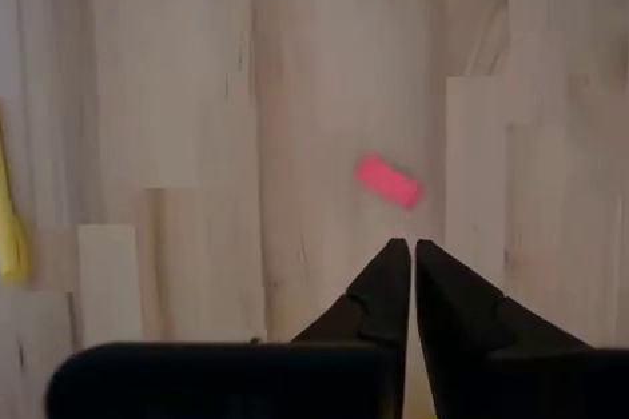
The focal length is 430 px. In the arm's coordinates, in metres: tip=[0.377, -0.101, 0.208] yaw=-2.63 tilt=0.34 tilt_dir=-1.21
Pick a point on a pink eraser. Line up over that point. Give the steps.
Pink eraser: pixel (398, 187)
Where the gripper would land: (377, 210)
Error right in the image ≈ 0.016 m
Error up in the image ≈ 0.017 m
Image right, in the arm's axes = (cos(yaw), sin(yaw)) = (cos(-2.63), sin(-2.63)) = (-0.872, -0.490)
Image up, in the arm's axes = (-sin(yaw), cos(yaw)) = (0.490, -0.872)
Move = error right × image right + error up × image up = 0.016 × (-0.872, -0.490) + 0.017 × (0.490, -0.872) = (-0.006, -0.023) m
Goal = tip + move = (0.377, -0.101) + (-0.006, -0.023) = (0.371, -0.124) m
Distance to move = √((-0.006)² + (-0.023)²) = 0.024 m
Already lined up (within 0.02 m)? 0.024 ≥ 0.02, so no
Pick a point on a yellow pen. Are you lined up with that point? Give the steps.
Yellow pen: pixel (10, 238)
Where the gripper would land: (377, 210)
Error right in the image ≈ -0.263 m
Error up in the image ≈ -0.017 m
Image right, in the arm's axes = (cos(yaw), sin(yaw)) = (cos(-2.63), sin(-2.63)) = (-0.872, -0.490)
Image up, in the arm's axes = (-sin(yaw), cos(yaw)) = (0.490, -0.872)
Move = error right × image right + error up × image up = -0.263 × (-0.872, -0.490) + (-0.017) × (0.490, -0.872) = (0.221, 0.144) m
Goal = tip + move = (0.377, -0.101) + (0.221, 0.144) = (0.598, 0.043) m
Distance to move = √(0.221² + 0.144²) = 0.264 m
Lined up (within 0.02 m)? 0.264 ≥ 0.02, so no
